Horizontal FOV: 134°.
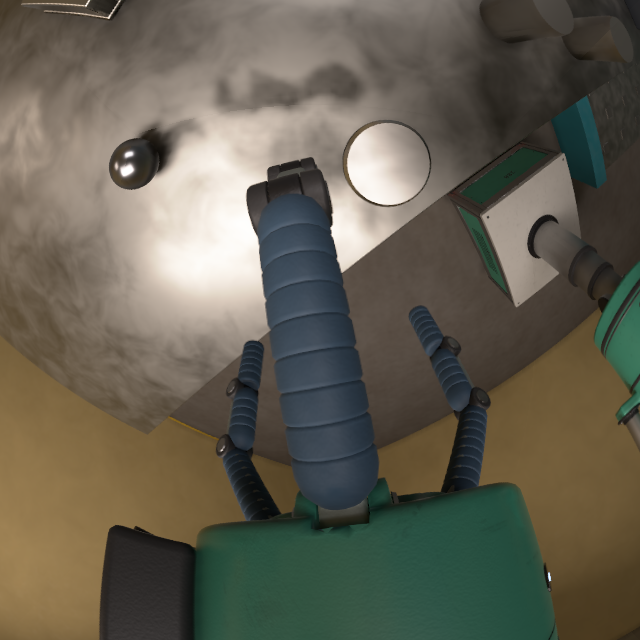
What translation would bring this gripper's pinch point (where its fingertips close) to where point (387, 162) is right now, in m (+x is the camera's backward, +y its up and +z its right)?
(-0.025, 0.113, 0.053)

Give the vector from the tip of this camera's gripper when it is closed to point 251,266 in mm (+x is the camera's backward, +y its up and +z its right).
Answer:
(-88, 34, -72)

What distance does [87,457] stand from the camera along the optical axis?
1.208m

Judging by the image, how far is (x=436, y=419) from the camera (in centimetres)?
226.5

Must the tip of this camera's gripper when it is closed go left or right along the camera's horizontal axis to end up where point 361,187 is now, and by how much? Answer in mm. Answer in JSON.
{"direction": "right", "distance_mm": 32}

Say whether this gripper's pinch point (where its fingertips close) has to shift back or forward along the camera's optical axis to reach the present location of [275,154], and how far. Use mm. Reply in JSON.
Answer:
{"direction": "forward", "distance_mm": 22}

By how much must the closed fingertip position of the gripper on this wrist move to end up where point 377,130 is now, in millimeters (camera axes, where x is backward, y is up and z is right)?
(-7, 134, 43)

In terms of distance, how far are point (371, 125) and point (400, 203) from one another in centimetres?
7.5

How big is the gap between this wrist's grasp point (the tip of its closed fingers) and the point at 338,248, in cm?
9.8

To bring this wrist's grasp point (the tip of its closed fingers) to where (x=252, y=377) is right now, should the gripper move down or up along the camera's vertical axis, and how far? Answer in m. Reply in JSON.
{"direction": "down", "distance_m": 0.057}

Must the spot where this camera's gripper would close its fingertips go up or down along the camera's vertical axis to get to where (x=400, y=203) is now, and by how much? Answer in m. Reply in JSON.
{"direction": "up", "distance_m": 0.085}

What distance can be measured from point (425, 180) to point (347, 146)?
7.6cm

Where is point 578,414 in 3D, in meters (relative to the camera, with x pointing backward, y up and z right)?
(-1.350, -0.728, 1.991)

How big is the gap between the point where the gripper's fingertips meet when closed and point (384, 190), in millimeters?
114

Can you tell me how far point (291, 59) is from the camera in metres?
0.144

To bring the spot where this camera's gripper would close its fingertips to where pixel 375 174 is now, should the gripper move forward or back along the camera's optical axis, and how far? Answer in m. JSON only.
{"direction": "forward", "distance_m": 0.031}

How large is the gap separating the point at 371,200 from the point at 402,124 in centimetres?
7.4

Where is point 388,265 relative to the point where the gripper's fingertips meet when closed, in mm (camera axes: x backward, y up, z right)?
(-1060, 235, 316)

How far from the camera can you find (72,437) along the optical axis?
3.911 ft

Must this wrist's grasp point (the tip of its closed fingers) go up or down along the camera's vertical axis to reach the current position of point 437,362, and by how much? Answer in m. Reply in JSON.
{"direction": "down", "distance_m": 0.045}
